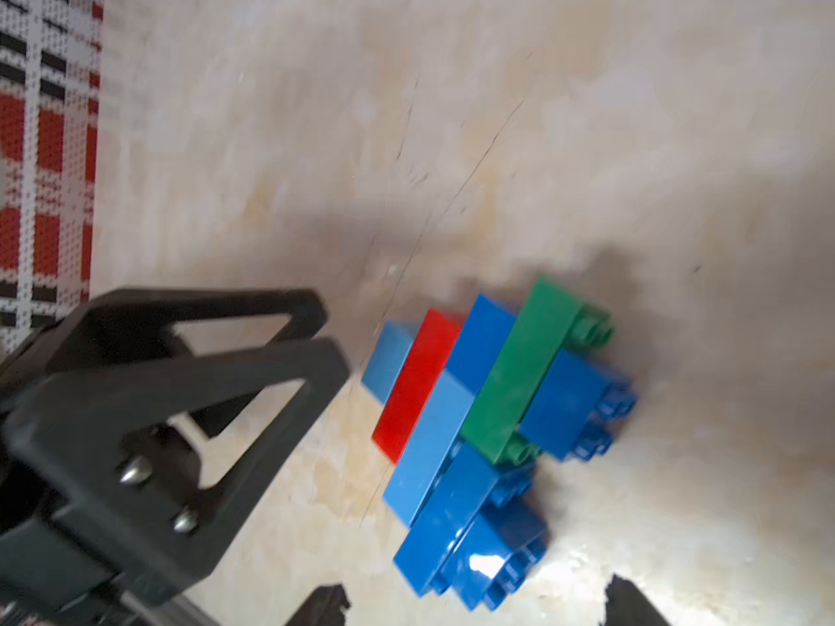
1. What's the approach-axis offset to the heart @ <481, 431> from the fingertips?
3.1 inches along the approach axis.
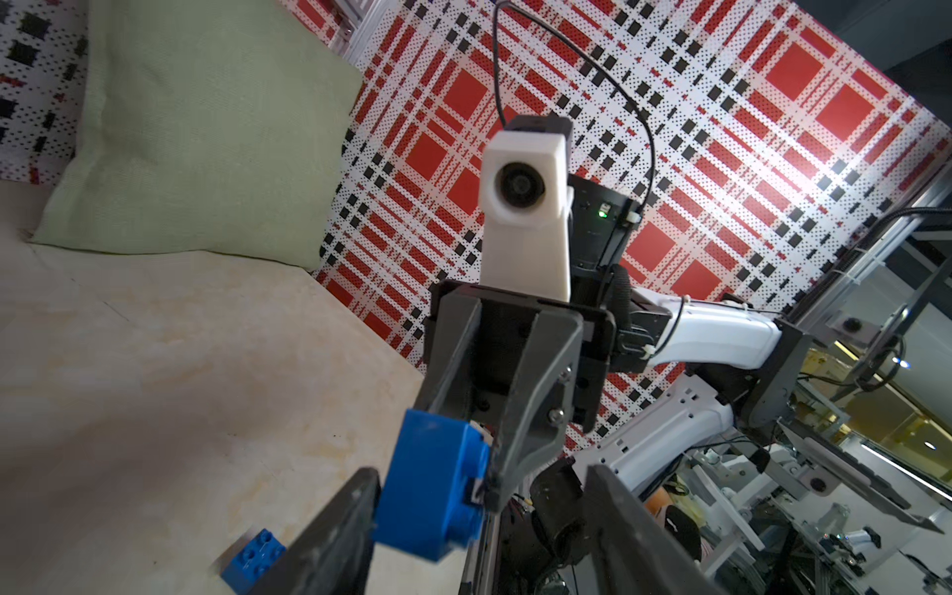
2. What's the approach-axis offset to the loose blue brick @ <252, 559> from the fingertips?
3.1 inches along the approach axis.
